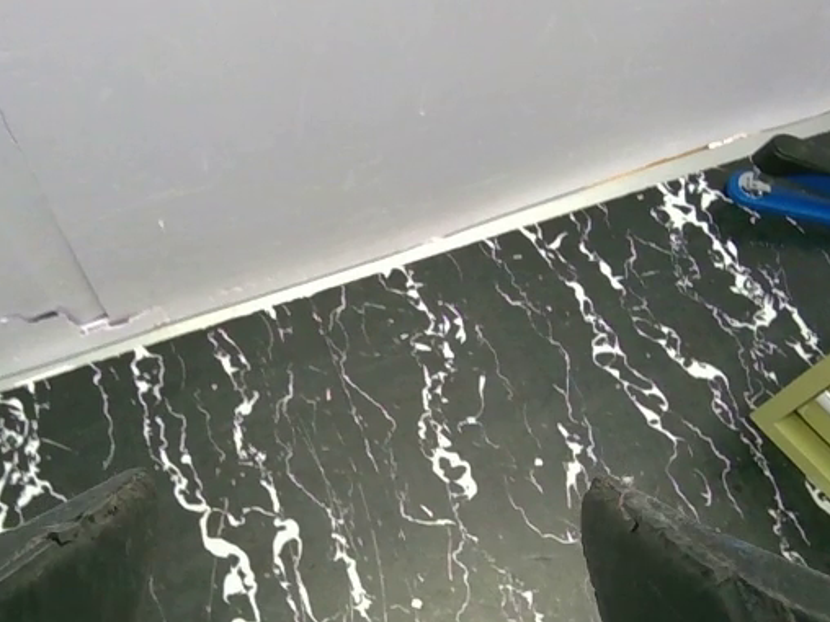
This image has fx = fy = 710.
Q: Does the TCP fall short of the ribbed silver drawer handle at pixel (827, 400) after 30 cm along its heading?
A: nope
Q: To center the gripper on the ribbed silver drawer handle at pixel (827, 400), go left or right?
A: right
